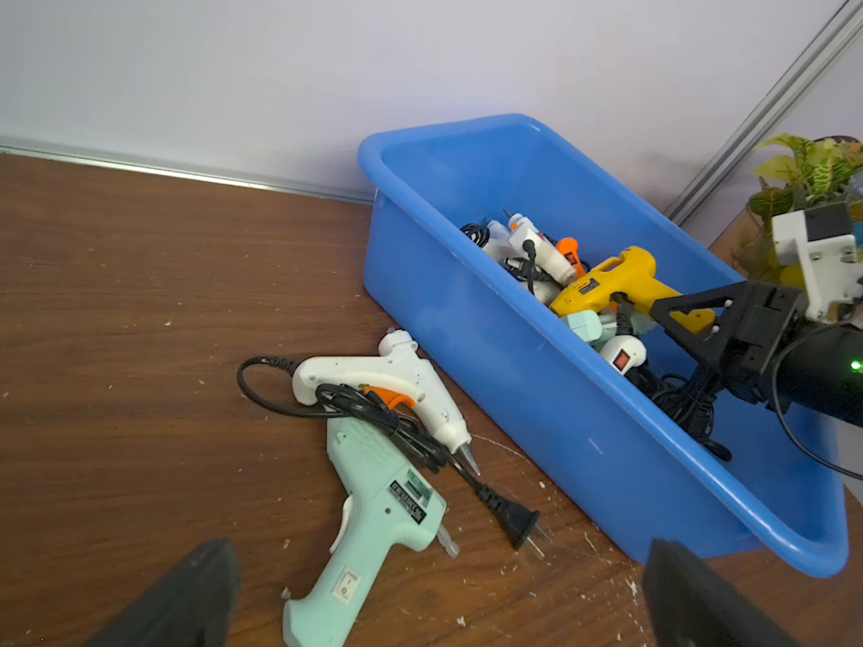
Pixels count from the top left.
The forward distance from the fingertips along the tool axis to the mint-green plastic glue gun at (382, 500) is 12.1 cm.
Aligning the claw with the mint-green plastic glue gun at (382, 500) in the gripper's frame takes 3.0 cm left and 12.9 cm down.
